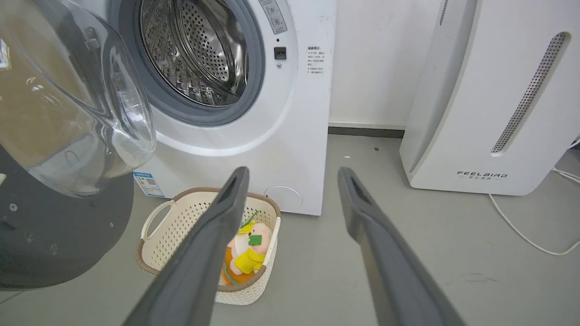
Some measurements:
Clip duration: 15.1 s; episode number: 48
Input: What depth would a depth sensor at the camera report for the door near (58, 226)? No need to be exact.
Output: 0.23 m.
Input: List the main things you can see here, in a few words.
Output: Washing machine, basket with colourful items, white appliance, cable, gripper fingers
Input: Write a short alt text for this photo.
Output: A gripper reaches toward a laundry area with an open front-loading machine and a basket on a grey floor.
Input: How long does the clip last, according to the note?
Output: The clip lasts 15.1 s.
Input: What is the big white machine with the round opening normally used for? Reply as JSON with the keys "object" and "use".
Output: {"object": "washing machine", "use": "washing clothes"}
Input: Figure out whether point (316, 255) or point (392, 120) is nearer the camera.
Output: Point (316, 255).
